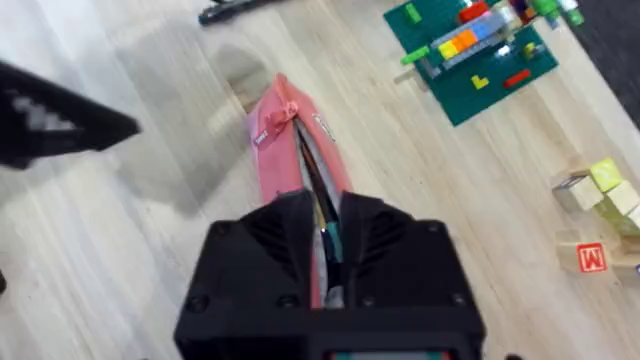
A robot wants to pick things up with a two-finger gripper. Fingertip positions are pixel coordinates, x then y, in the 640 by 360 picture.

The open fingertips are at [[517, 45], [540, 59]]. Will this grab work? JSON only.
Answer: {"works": true}

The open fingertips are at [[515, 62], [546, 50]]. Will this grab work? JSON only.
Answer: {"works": true}

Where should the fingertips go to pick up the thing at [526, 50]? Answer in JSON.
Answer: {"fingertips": [[519, 40], [539, 64]]}

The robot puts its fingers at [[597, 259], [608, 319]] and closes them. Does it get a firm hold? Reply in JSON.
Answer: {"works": false, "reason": "slips"}

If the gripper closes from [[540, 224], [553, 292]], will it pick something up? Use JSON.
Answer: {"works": false, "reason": "misses"}

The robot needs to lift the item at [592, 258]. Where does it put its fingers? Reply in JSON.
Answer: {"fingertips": [[567, 221], [580, 289]]}

